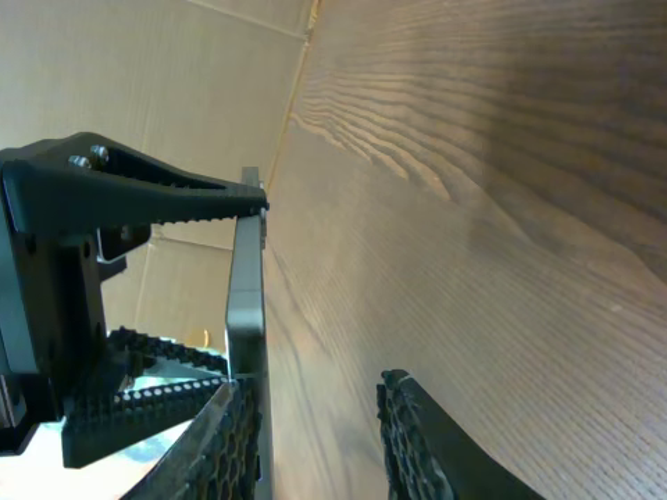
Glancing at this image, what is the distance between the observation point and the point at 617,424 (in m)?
0.178

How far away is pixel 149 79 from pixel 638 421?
718mm

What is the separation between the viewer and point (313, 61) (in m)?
0.667

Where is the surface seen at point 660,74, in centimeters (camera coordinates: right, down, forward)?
(13.0, -7.0, 18.8)

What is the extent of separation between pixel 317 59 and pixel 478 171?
1.489 feet

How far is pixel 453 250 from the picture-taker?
0.941ft

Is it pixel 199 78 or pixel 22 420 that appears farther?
pixel 199 78

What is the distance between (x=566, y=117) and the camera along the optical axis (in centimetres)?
22.7

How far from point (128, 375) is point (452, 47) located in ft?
0.990

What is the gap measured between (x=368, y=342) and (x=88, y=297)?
23.4 centimetres

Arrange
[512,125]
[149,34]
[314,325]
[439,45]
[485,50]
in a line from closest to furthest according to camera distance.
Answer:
[512,125], [485,50], [439,45], [314,325], [149,34]

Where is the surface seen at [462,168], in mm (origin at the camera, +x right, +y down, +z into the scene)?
(81, -52, 295)

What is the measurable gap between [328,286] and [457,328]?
0.671ft

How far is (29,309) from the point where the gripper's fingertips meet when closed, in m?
0.090

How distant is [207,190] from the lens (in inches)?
5.88

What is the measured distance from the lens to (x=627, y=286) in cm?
18.5

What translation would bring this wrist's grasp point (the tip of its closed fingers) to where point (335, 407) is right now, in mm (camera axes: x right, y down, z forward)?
(9, 104, 303)

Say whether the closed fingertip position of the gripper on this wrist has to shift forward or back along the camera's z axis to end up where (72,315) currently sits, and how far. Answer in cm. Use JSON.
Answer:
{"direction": "forward", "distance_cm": 7.4}

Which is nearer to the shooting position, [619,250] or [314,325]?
[619,250]

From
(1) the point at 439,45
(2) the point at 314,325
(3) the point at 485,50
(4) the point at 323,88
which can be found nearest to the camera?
(3) the point at 485,50

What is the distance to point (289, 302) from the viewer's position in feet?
1.853

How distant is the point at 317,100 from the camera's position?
61.5 centimetres

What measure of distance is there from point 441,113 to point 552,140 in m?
0.111

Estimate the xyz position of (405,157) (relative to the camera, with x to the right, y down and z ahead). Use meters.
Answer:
(0.056, -0.074, 0.366)

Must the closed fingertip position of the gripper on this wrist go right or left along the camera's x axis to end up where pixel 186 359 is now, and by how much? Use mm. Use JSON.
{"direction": "left", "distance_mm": 57}

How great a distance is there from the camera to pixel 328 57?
23.83 inches

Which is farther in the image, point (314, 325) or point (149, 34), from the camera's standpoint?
point (149, 34)
